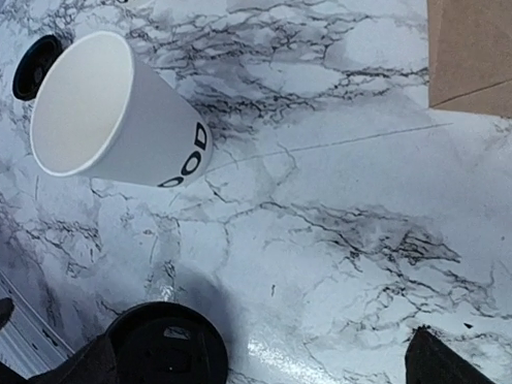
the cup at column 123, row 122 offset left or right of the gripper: left 7 centimetres
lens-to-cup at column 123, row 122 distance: 16 centimetres
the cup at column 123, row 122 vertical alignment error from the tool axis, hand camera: up 4 centimetres
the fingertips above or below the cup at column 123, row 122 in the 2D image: below
